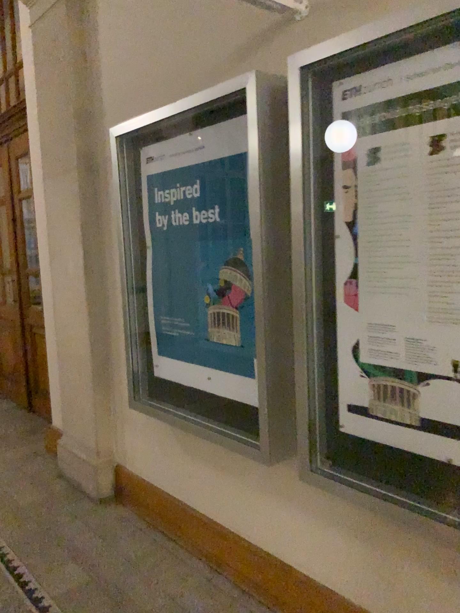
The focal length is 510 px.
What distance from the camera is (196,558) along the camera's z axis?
2.60 metres

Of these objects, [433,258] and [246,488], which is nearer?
[433,258]

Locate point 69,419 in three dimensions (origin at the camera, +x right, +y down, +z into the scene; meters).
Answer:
(-1.12, 0.84, 3.60)

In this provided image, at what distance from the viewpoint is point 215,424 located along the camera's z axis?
230 centimetres

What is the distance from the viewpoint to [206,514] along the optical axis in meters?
2.61

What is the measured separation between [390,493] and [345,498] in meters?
0.26

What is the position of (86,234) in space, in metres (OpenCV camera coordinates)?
(-0.91, -0.42, 3.26)

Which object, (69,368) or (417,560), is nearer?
(417,560)

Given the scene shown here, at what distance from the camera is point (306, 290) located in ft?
5.97

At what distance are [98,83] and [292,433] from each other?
7.59 feet

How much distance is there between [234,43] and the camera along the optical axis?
6.95 feet

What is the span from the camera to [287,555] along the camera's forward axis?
2.18 metres

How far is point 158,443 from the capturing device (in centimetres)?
293

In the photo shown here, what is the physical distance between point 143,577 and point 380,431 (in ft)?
4.92

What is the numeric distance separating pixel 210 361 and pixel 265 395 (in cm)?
42

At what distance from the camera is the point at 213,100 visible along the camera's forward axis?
6.58 ft

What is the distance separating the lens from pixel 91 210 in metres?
3.20

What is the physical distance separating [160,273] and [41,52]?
1821 mm

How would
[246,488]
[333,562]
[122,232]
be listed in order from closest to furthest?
[333,562] < [246,488] < [122,232]

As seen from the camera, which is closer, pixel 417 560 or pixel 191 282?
pixel 417 560

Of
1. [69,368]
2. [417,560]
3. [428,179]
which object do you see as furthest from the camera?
[69,368]

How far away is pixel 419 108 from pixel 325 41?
1.46 feet

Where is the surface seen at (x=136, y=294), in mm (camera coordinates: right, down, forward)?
(-489, -28, 2705)
